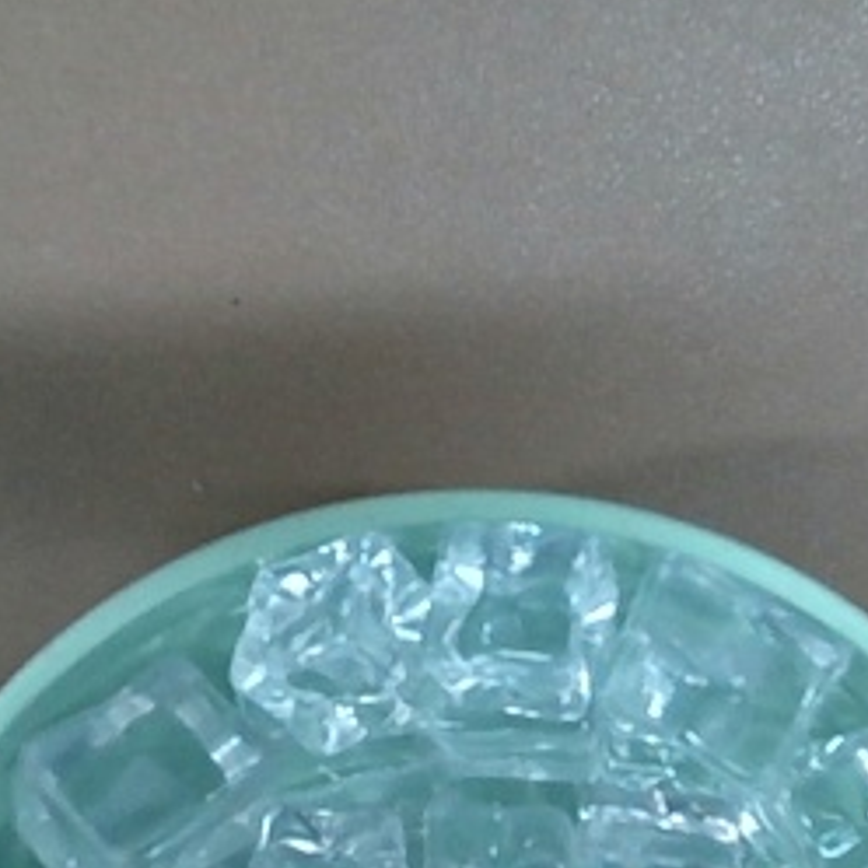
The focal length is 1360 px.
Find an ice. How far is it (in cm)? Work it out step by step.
Pixel: (330, 631)
Endpoints: (243, 630), (416, 655)
Apparent size = sqrt((416 - 243)^2 + (655 - 630)^2) = 175 px
True size: about 1.9 cm
Distance from the camera = focal length * true size / apparent size = 1360 * 1.9 / 175 = 14.8 cm
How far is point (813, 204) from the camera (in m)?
0.181
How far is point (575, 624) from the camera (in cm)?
15.3
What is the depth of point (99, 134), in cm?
17.7
